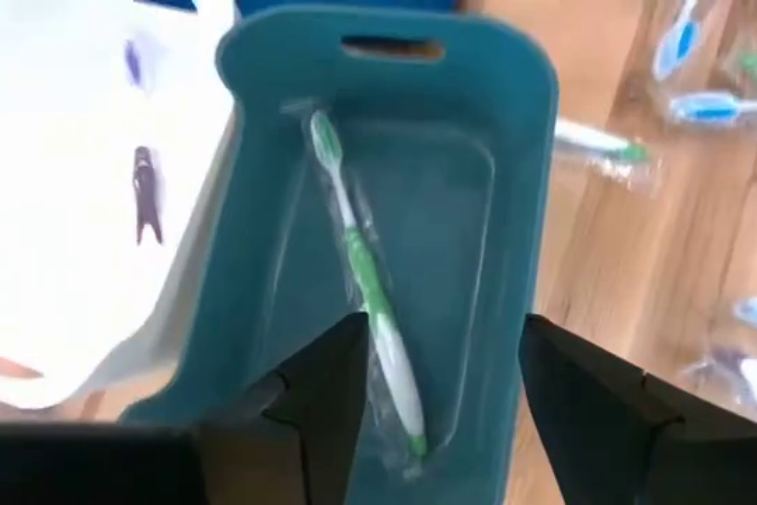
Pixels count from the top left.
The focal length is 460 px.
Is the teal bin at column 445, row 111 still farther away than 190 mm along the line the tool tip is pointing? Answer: no
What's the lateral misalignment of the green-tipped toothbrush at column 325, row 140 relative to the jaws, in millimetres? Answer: left by 53 mm
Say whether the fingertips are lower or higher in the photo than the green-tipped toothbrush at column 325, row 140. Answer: lower
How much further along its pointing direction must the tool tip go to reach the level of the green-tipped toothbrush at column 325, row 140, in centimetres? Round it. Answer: 16 cm
